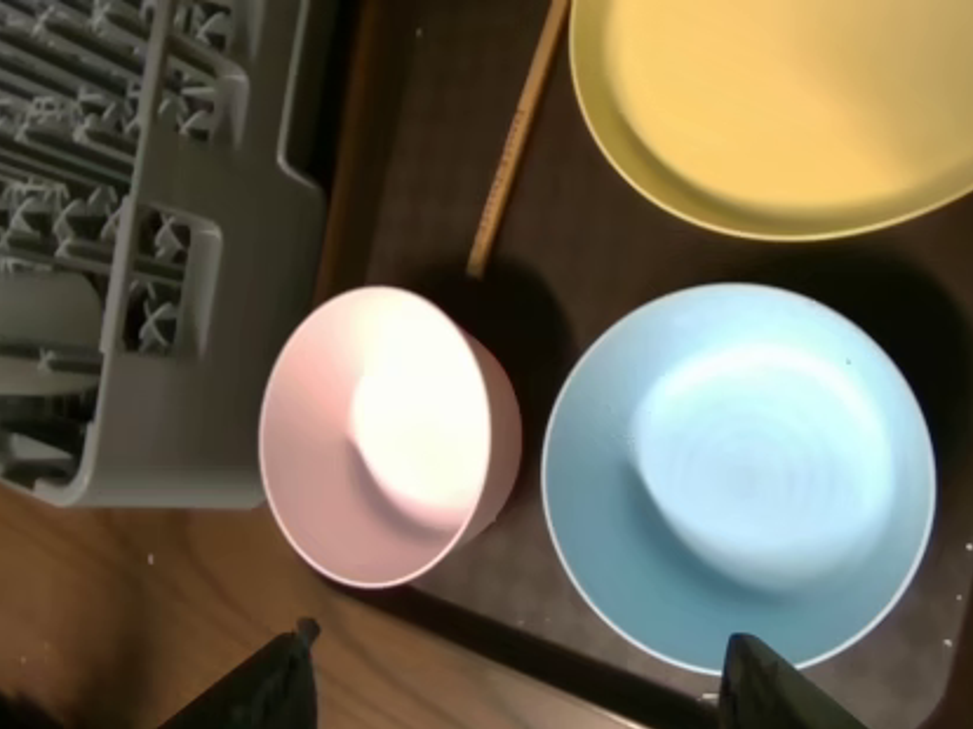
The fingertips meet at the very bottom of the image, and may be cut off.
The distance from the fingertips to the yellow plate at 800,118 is 24.7 cm.
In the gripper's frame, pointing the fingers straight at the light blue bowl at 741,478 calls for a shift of 8.2 cm right and 6.1 cm down.
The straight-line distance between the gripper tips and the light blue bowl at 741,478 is 19.6 cm.
